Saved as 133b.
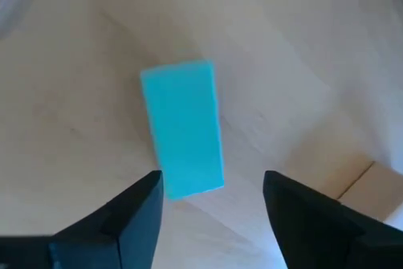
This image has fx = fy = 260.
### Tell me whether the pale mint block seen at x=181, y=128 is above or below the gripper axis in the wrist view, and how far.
up: 2.0 cm

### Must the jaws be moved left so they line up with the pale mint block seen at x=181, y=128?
yes

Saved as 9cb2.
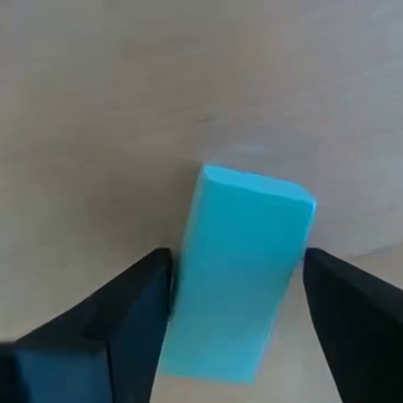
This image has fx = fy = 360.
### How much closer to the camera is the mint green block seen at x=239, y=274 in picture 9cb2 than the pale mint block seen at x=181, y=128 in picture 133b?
2.6 cm

